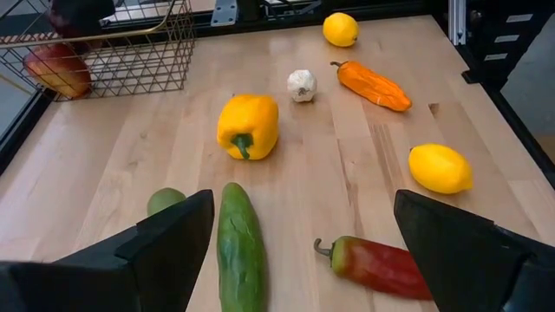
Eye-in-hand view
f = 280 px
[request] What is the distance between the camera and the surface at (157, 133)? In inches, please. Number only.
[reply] 16.8
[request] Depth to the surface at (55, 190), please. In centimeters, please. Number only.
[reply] 38.0
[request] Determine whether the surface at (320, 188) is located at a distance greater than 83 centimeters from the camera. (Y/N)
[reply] N.
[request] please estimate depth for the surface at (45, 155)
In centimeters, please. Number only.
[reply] 42.0
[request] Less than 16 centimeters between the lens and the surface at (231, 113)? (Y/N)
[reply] N.
